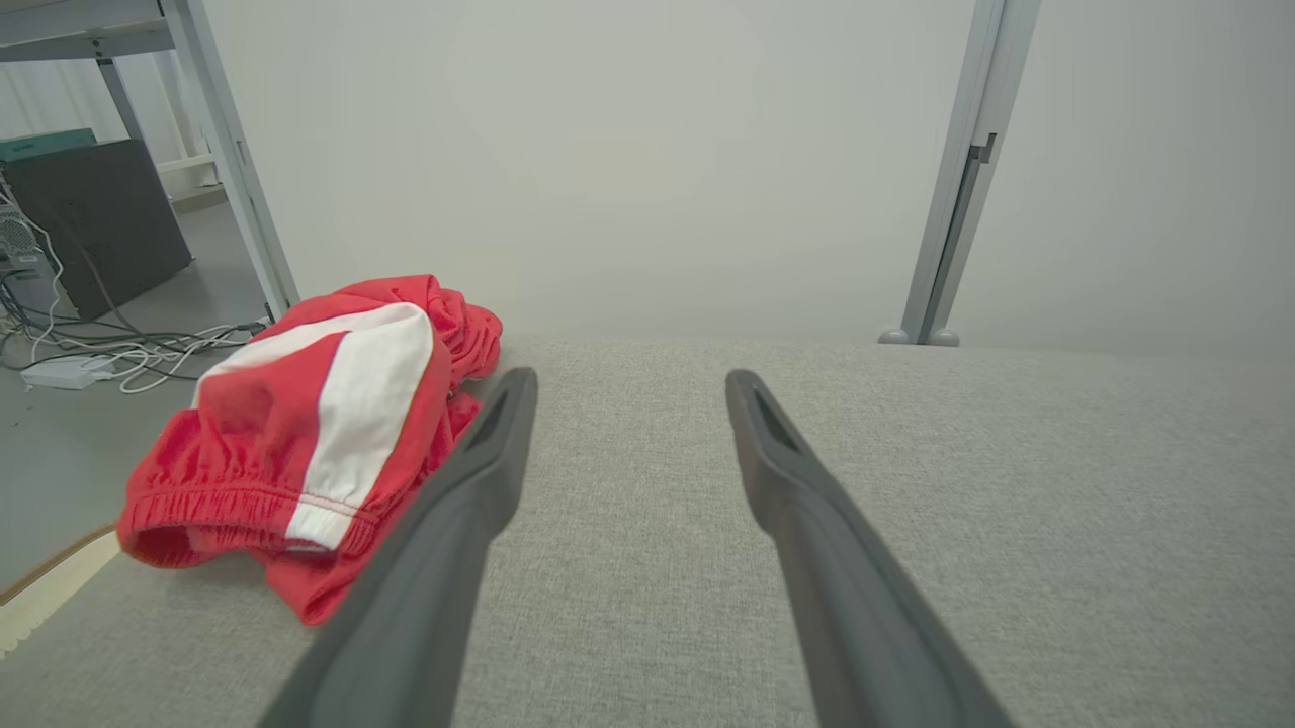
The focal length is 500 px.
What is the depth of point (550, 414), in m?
0.334
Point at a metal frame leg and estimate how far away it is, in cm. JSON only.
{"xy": [229, 152], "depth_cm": 72.6}
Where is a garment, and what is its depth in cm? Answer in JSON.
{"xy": [313, 425], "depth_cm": 19.1}
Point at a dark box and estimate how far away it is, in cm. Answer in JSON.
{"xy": [97, 223], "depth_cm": 137.2}
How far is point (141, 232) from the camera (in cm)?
152.3
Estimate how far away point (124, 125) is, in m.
1.537
